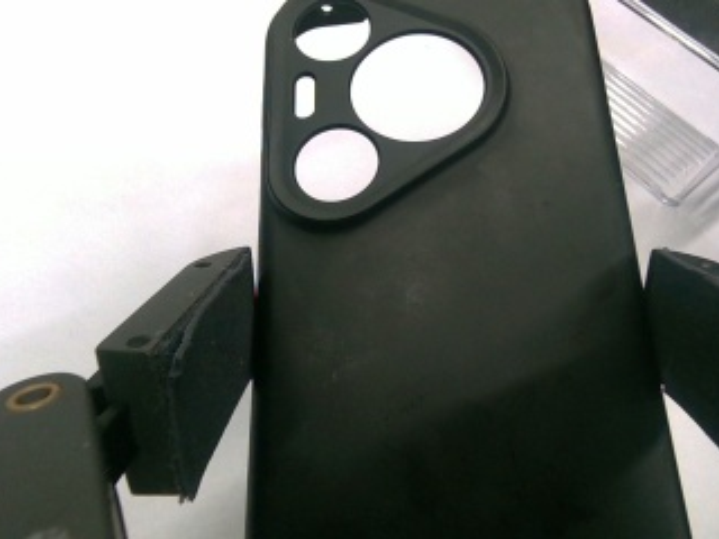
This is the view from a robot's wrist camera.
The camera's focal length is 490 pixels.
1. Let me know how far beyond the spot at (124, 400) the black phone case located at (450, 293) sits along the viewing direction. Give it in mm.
24
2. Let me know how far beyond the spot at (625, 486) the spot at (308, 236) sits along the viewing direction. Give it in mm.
21
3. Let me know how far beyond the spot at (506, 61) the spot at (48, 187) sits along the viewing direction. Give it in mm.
95
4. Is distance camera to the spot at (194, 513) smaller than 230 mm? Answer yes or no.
yes
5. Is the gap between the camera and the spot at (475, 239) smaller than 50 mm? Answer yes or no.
no
